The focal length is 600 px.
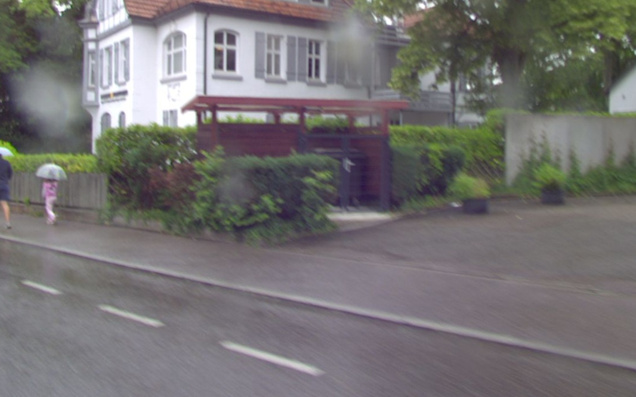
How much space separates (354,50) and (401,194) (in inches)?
755

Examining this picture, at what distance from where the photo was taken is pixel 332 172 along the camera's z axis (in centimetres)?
1086

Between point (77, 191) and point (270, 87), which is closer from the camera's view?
point (77, 191)

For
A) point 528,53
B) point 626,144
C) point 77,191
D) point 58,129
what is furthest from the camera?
point 58,129

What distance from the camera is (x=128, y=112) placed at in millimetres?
27494

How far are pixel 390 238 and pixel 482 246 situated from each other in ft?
5.03

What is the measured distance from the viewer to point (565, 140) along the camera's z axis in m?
16.8

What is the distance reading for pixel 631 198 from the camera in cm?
1514

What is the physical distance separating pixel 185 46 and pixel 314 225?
56.1 feet

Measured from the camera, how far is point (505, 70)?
22975 mm

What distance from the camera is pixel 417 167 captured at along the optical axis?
13.1 meters

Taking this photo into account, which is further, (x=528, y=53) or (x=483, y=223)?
(x=528, y=53)

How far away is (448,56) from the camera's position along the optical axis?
2170 centimetres

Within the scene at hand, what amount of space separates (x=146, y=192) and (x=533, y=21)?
14.7 meters

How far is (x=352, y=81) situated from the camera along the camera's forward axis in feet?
96.6

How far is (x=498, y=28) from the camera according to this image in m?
23.8

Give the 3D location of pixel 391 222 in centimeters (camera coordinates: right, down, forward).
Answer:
(144, 46, 1196)

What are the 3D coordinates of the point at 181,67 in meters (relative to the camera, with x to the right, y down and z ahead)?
(-5.99, -5.60, 25.57)

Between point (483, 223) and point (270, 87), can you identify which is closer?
point (483, 223)

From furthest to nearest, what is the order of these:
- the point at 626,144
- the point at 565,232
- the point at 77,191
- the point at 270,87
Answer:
the point at 270,87
the point at 626,144
the point at 77,191
the point at 565,232

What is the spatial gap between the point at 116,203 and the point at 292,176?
4839 mm

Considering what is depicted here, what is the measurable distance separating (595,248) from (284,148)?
5.99 meters

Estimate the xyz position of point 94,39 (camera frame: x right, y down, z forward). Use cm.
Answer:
(-1212, -837, 3119)
